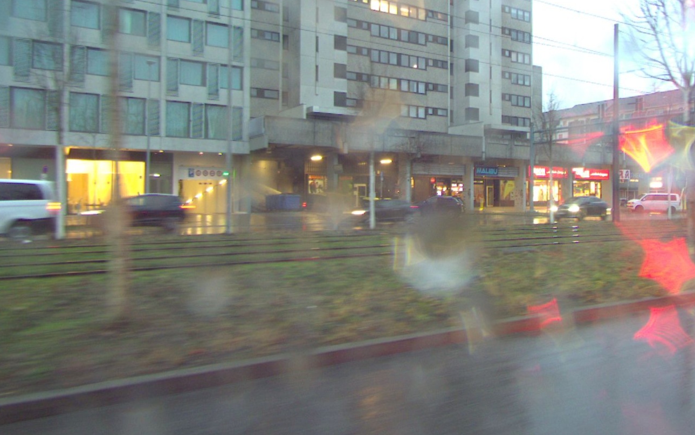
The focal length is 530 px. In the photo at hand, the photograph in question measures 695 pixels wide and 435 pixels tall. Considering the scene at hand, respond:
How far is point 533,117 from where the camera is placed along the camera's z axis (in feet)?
81.9

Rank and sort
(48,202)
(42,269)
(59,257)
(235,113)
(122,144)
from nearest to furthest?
(42,269) → (59,257) → (48,202) → (122,144) → (235,113)

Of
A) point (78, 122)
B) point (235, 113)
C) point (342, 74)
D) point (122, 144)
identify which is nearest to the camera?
point (78, 122)

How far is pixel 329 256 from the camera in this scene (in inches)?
394

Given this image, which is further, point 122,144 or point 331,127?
point 331,127

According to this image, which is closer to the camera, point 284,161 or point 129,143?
point 129,143

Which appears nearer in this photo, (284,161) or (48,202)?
(48,202)

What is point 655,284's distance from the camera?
23.6 feet

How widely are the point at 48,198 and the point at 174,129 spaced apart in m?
20.9

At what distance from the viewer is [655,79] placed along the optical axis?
10145 millimetres

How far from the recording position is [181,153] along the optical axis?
3837cm

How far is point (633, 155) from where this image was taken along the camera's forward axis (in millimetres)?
60614

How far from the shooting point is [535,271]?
27.0 feet

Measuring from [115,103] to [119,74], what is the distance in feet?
6.13

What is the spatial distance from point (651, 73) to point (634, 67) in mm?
334

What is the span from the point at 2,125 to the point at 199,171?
1262 cm

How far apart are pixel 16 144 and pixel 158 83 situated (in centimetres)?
933

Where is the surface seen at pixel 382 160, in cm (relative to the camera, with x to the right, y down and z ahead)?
(339, -538, 5159)

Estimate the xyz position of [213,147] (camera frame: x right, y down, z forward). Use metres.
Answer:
(-10.04, -5.04, 39.61)

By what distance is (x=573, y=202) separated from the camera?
3467 centimetres

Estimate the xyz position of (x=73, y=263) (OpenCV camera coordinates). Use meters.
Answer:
(-4.53, 0.72, 8.85)

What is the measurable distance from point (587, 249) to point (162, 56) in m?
31.3

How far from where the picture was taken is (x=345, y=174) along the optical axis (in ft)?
162
